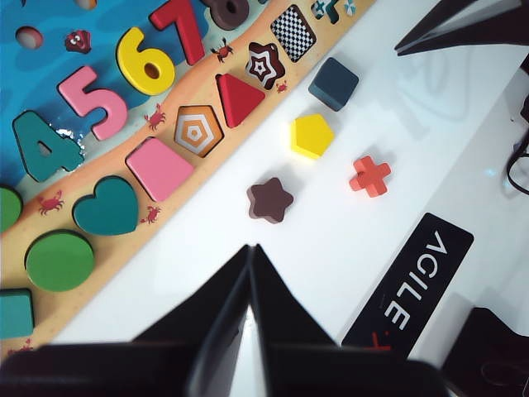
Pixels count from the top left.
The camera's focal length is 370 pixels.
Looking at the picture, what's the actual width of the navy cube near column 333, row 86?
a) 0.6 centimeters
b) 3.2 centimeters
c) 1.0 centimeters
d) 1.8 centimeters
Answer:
b
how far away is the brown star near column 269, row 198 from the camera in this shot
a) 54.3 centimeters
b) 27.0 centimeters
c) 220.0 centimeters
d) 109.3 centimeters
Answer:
b
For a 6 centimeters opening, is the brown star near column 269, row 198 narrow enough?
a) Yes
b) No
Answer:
a
